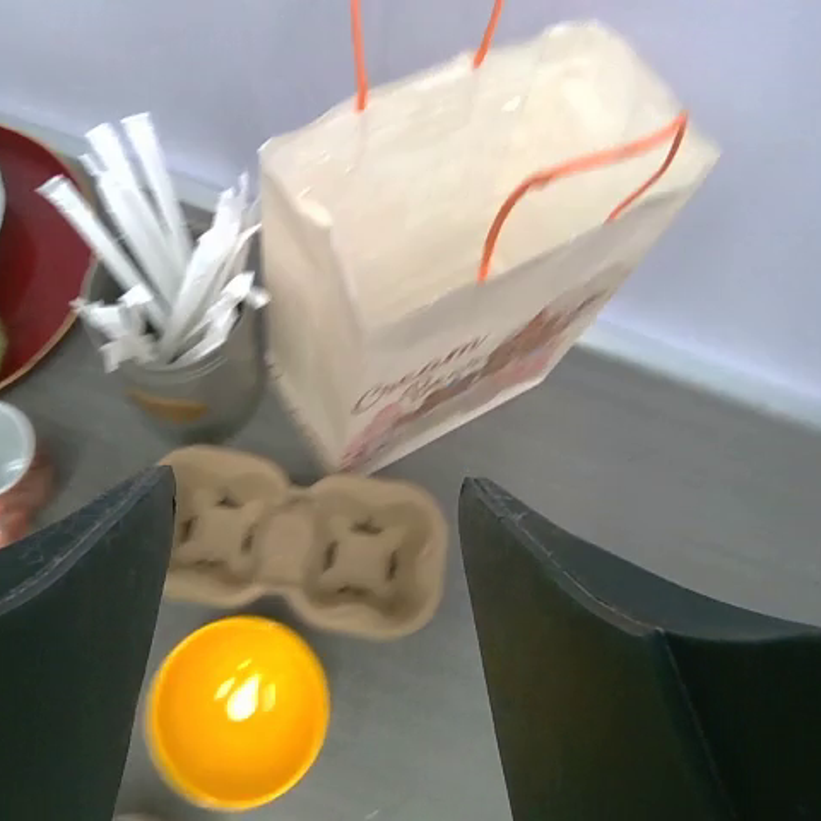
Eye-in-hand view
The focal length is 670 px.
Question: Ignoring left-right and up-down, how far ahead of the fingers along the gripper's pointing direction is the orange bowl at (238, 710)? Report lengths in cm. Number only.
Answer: 5.1

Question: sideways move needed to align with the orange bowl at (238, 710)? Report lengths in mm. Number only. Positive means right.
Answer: -57

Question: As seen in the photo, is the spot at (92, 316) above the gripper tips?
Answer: yes

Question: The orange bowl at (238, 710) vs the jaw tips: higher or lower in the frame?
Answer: lower

